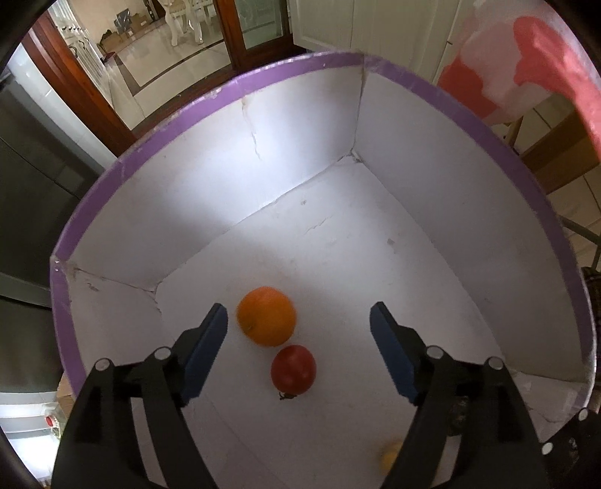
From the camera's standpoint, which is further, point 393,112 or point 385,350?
point 393,112

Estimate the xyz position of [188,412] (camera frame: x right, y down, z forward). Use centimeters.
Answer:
(-8.1, 12.1, 12.4)

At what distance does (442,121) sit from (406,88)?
0.030 m

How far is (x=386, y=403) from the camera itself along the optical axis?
14.5 centimetres

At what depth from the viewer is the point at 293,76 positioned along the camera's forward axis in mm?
109

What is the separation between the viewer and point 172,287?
0.599ft

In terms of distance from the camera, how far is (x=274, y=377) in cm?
13.9

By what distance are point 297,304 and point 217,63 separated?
5.171ft

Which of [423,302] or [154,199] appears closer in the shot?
[154,199]

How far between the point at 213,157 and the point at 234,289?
0.103 m

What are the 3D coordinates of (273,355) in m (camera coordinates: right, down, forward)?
(-0.020, 0.082, 0.163)

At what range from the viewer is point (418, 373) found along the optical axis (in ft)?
0.204

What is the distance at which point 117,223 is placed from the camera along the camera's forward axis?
0.110m

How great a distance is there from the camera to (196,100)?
95 millimetres

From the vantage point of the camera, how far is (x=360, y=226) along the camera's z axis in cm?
18.9

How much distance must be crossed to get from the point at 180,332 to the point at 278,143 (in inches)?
6.77

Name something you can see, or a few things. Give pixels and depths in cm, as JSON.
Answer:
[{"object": "red fruit", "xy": [293, 369], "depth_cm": 13.7}, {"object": "orange", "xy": [266, 316], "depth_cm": 14.3}, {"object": "white box", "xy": [210, 158], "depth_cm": 12.9}]
